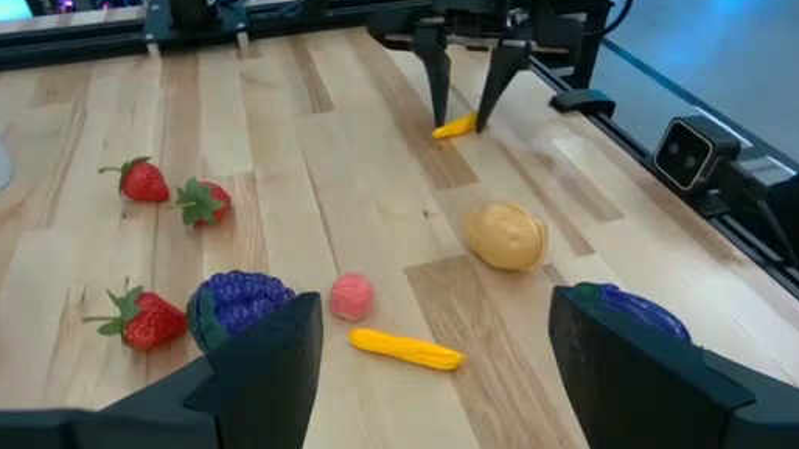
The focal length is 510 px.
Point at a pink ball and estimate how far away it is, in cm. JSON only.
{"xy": [353, 291], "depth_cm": 30.4}
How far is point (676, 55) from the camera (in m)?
2.644
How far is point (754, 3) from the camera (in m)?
3.194
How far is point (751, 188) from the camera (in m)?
0.355
